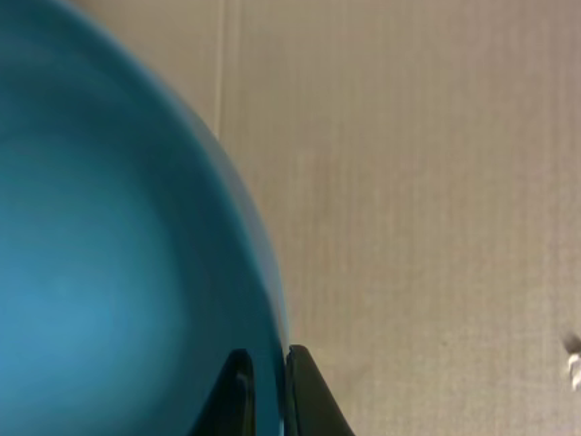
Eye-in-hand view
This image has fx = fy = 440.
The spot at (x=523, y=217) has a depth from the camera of 202 millimetres.
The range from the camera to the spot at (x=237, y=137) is 263 millimetres.
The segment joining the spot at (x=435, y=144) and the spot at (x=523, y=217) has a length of 52 millimetres.
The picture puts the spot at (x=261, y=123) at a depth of 256 millimetres.
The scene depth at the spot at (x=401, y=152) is 224 millimetres.
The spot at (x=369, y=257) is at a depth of 229 millimetres.
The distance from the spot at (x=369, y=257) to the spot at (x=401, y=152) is 56 millimetres.
